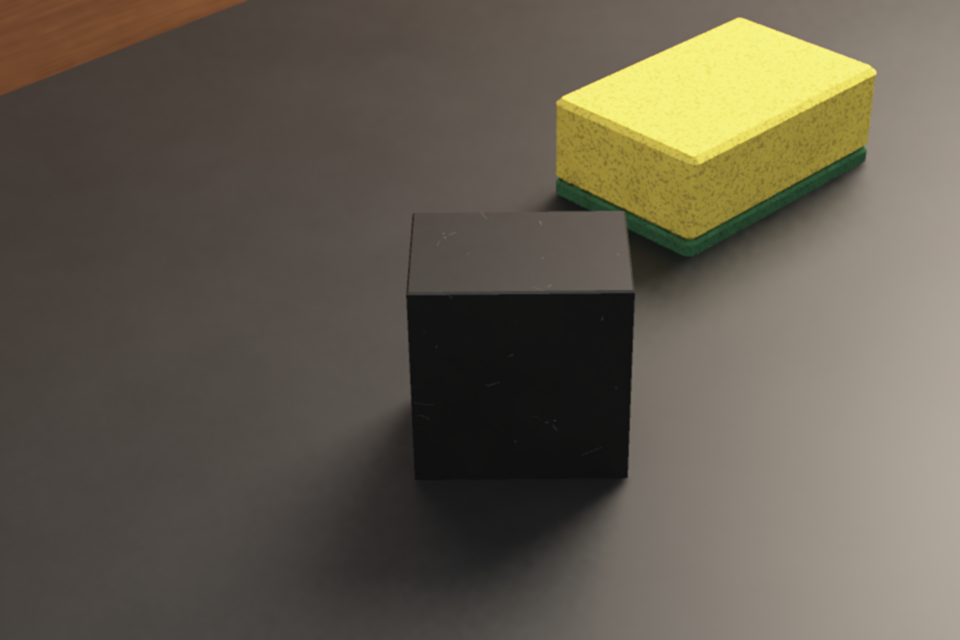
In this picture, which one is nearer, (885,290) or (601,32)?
(885,290)

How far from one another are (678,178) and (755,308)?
1.93 inches

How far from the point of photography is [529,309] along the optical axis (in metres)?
0.448

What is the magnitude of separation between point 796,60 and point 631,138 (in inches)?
3.18

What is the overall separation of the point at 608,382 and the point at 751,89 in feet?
0.568

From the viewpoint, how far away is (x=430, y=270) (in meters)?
0.455

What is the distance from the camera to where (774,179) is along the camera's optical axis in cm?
58.9

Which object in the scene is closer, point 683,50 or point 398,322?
point 398,322

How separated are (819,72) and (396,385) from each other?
7.71 inches

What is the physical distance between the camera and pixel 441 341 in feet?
1.489

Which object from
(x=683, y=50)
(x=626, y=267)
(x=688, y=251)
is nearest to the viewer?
(x=626, y=267)

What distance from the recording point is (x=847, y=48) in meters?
0.707

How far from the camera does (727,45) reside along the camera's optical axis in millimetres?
623

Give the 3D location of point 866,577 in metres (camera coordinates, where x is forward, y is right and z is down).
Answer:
(0.444, 0.098, 0.065)

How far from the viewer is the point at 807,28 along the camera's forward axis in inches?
28.48

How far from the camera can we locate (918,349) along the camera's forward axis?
1.733 feet

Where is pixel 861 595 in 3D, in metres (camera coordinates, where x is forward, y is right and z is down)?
(0.439, 0.095, 0.069)
